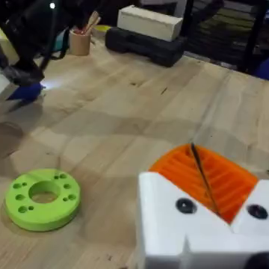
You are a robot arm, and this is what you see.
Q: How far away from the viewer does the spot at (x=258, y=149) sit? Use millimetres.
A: 543 mm
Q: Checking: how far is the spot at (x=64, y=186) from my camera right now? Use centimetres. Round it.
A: 35 cm
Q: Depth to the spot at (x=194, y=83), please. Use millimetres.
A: 768 mm
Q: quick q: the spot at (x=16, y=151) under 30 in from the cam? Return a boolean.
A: True
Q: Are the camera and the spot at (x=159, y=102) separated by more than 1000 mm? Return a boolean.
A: False
